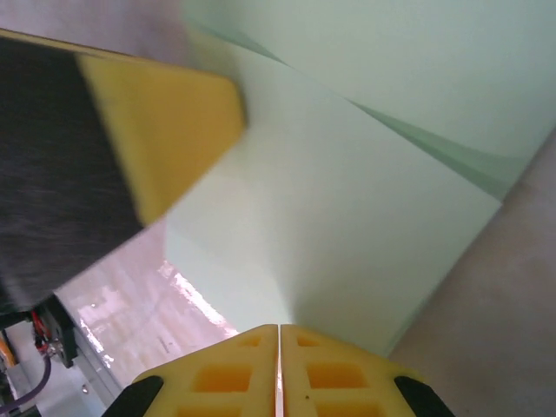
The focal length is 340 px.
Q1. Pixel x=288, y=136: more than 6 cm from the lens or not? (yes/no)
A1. yes

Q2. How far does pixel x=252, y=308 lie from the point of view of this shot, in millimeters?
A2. 118 mm

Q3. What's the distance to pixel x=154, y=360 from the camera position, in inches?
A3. 7.6 in

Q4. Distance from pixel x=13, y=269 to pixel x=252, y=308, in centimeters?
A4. 7.2 cm

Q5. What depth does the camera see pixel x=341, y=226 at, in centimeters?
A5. 8.4 cm

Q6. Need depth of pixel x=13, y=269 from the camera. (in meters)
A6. 0.062 m

